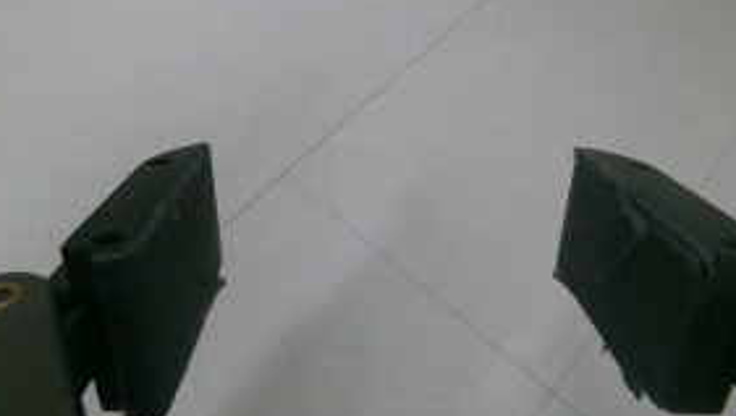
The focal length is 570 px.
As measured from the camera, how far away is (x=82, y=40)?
0.188 m

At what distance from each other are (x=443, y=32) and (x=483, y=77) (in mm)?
22

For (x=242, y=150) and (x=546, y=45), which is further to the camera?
(x=546, y=45)

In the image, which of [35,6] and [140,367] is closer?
[140,367]

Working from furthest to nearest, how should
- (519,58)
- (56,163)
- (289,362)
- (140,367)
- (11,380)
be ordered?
1. (519,58)
2. (56,163)
3. (289,362)
4. (140,367)
5. (11,380)

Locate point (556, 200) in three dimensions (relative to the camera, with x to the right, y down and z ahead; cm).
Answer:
(5.3, -0.2, 16.3)

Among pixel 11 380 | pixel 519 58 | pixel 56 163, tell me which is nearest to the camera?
pixel 11 380

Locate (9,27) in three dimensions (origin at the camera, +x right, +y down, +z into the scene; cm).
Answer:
(-12.0, -6.1, 19.0)

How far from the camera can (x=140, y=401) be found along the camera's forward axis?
83 millimetres

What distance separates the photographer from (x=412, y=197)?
16.2cm

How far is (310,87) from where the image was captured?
0.594 feet

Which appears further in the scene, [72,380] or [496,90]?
[496,90]

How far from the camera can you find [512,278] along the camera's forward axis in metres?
0.151

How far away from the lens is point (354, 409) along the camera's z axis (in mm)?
133

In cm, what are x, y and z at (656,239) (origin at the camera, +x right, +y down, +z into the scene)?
(4.3, 0.5, 8.5)

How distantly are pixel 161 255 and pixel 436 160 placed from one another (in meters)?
0.101

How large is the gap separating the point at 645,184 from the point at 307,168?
9.6 centimetres

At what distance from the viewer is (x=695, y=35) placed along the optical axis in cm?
19.7

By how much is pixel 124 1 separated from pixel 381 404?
6.31 inches

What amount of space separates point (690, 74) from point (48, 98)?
20.4 cm

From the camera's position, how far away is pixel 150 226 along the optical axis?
0.268 feet

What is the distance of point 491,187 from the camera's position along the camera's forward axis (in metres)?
0.165
